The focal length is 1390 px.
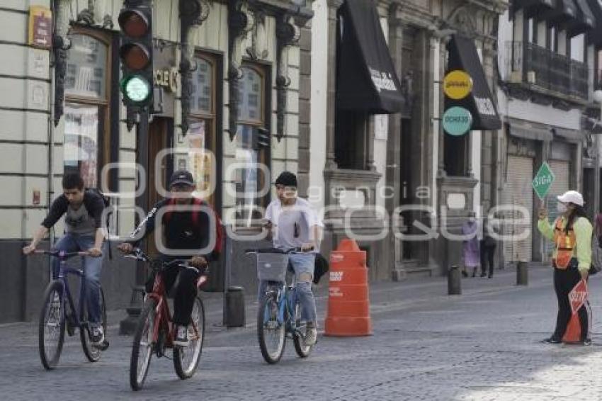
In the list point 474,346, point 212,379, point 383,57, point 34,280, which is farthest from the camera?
point 383,57

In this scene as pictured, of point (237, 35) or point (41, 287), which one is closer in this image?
point (41, 287)

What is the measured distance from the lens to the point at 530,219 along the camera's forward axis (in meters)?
39.6

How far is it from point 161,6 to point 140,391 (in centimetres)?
1099

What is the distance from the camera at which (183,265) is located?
11438 millimetres

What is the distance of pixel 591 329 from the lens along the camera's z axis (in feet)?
51.6

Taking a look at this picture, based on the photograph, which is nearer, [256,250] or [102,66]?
[256,250]

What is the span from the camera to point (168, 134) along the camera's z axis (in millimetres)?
21594

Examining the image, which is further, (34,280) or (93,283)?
(34,280)

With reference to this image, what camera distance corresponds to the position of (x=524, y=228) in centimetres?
3916

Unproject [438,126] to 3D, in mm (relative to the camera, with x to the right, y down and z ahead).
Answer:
(3219, -1729, 32469)

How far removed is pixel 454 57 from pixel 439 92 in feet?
3.17

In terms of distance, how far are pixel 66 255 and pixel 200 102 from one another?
10402mm

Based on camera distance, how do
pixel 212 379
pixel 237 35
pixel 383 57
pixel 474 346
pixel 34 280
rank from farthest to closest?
pixel 383 57, pixel 237 35, pixel 34 280, pixel 474 346, pixel 212 379

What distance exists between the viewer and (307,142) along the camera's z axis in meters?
25.8

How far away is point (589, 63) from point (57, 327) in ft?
119

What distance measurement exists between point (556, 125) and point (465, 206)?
8.81 metres

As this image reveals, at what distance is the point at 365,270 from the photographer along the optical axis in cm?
1634

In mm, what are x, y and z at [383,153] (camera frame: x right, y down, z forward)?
(1744, -996, 29375)

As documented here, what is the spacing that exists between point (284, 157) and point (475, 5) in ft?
36.2

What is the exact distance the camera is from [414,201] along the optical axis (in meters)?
31.2

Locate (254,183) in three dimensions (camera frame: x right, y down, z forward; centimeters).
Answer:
(-81, -29, 2414)

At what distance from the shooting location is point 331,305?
53.1 ft
